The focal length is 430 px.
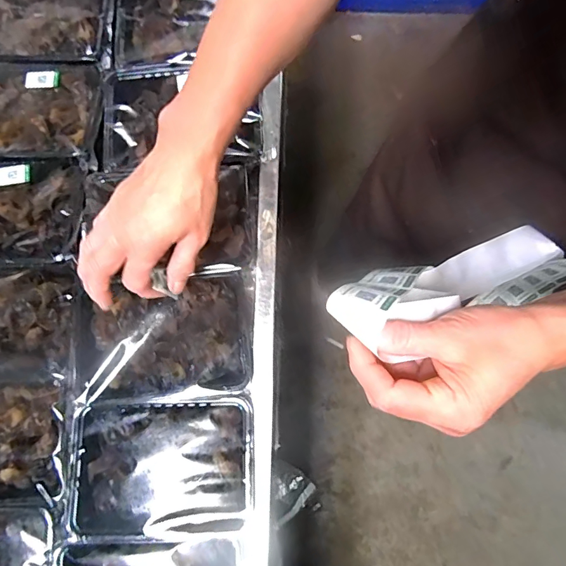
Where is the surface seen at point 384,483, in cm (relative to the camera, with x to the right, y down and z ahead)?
(27.8, 54.9, 116.9)

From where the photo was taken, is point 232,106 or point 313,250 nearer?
point 232,106

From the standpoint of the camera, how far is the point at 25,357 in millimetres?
437

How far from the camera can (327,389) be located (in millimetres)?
1243

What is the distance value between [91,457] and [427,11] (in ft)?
4.973

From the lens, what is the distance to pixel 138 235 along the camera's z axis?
1.097 ft

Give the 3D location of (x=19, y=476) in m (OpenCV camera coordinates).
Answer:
(-0.253, 0.185, 0.410)

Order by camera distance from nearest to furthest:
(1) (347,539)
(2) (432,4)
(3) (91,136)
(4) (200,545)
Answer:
(4) (200,545), (3) (91,136), (1) (347,539), (2) (432,4)

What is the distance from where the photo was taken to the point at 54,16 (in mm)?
504

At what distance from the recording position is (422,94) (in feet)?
4.586

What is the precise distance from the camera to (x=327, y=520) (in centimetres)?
116.3

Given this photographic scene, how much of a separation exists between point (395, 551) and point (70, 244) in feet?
3.590

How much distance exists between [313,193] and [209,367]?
1038mm

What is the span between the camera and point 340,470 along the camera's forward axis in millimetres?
1177

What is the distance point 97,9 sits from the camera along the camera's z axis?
0.506 metres

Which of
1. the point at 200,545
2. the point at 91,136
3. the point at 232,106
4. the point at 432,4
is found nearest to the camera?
the point at 232,106

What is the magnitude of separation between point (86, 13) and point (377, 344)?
0.519 meters

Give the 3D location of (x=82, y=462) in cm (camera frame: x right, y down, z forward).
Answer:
(-18.9, 16.9, 40.4)

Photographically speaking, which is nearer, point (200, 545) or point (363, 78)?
point (200, 545)

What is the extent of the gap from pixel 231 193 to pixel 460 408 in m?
0.311

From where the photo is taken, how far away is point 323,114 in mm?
1358

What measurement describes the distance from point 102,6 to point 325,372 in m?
1.020

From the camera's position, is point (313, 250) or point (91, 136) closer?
point (91, 136)
